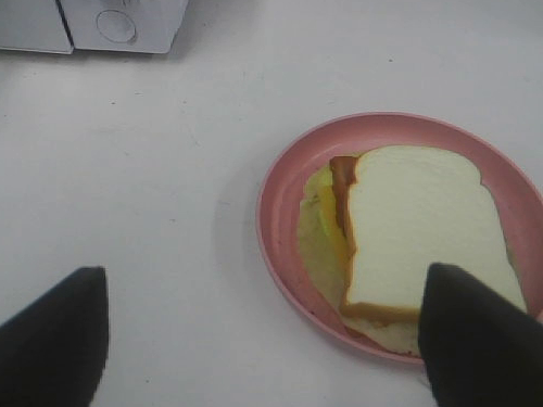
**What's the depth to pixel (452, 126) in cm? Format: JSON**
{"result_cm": 44.6}

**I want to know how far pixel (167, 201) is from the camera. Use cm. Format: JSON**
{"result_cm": 43.4}

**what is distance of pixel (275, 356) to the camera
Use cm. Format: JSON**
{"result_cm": 36.2}

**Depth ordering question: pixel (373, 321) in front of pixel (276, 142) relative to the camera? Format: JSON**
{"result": true}

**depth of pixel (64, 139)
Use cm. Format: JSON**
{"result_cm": 47.1}

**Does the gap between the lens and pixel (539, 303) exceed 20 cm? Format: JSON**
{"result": true}

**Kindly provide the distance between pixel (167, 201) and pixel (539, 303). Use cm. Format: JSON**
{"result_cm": 27.5}

